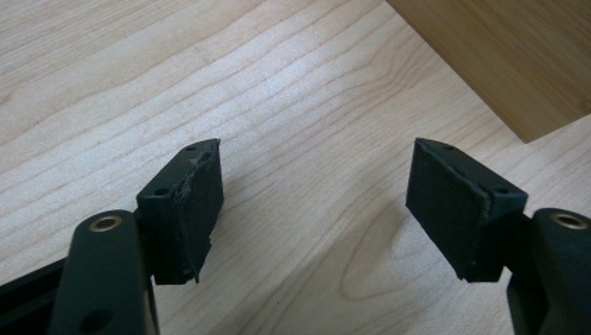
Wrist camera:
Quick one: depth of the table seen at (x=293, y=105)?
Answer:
11.8 cm
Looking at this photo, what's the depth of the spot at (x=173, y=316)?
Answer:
9.4 cm
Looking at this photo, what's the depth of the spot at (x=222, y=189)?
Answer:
9.9 cm
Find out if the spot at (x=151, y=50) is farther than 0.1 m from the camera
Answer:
yep
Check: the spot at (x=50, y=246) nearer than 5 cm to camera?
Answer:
nope
